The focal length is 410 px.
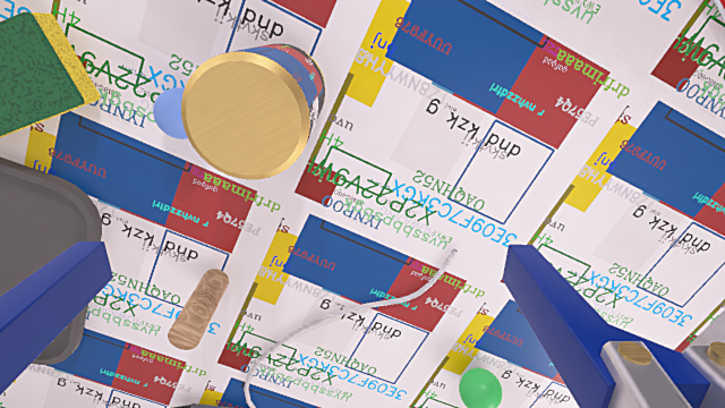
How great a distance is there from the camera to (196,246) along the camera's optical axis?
375 millimetres

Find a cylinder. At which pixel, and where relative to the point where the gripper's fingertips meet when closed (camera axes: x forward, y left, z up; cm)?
[198, 311], offset (22.6, 11.8, -7.1)

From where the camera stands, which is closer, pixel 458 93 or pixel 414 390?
pixel 458 93

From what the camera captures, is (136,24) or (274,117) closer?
(274,117)

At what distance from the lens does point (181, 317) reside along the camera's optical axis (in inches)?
12.60

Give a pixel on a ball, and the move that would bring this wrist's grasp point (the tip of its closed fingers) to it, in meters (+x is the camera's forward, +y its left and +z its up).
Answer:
[170, 112], offset (0.186, 0.122, 0.079)

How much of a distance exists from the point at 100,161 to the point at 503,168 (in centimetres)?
33.7

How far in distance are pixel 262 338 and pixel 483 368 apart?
0.228 metres

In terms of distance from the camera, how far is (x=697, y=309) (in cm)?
41.0

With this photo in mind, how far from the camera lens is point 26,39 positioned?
0.280 meters

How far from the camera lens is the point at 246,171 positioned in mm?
220

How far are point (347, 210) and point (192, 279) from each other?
0.163m

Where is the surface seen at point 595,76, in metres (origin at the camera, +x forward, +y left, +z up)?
(0.321, -0.181, 0.099)

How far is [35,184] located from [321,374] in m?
0.317

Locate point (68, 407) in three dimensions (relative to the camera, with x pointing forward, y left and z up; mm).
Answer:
(451, 322, -222)

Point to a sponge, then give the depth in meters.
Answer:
(39, 73), 0.289 meters

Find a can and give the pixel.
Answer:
[253,109]

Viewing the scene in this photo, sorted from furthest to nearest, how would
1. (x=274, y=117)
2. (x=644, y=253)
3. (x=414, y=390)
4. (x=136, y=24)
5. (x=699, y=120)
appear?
(x=414, y=390), (x=644, y=253), (x=699, y=120), (x=136, y=24), (x=274, y=117)

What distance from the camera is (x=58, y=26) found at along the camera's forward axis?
0.980 feet

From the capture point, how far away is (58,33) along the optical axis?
29.6 cm

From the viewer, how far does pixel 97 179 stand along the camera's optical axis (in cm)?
34.9
